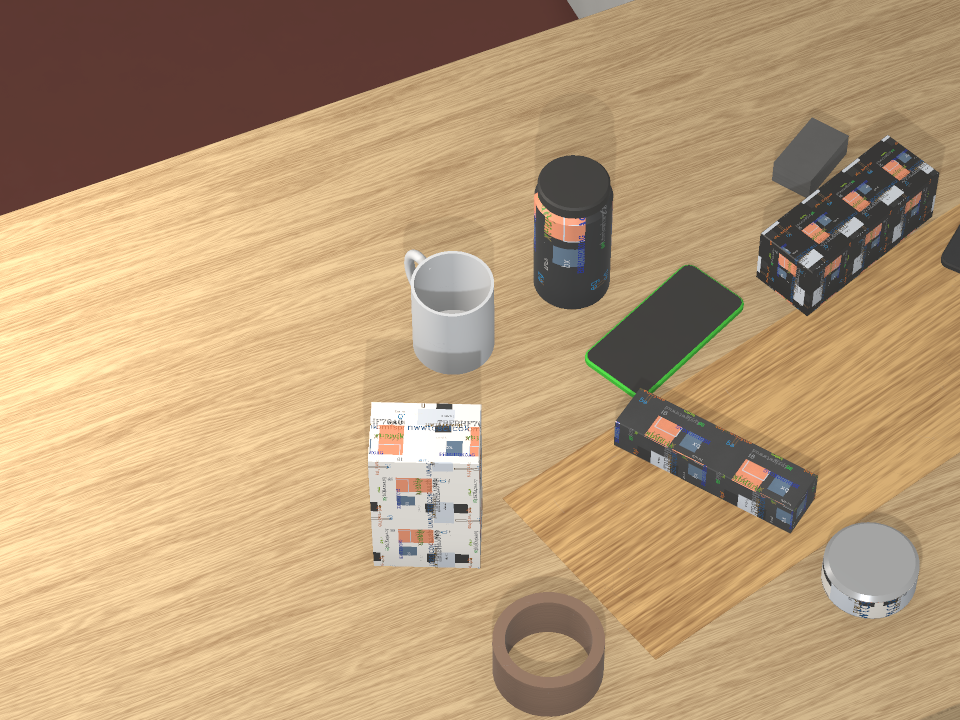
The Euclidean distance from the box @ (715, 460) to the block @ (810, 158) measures 0.38 meters.
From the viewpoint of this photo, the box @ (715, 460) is 2.90 meters away.
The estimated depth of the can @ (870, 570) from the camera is 2.83 meters.
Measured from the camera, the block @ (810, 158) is 3.13 meters away.
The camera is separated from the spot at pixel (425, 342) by 2.99 meters.
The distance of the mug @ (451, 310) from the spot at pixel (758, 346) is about 0.29 meters.
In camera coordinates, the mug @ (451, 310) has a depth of 3.05 meters.
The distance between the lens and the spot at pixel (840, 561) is 2.84 meters.
